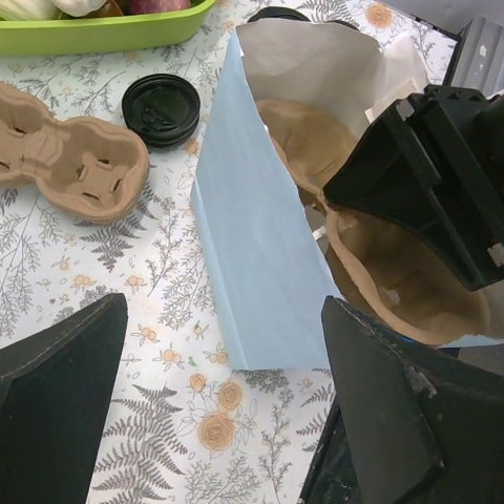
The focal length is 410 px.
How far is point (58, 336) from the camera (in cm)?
10.0
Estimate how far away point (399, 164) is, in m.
0.22
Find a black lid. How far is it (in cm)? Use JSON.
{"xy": [160, 104], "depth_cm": 50.0}
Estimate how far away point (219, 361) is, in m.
0.47
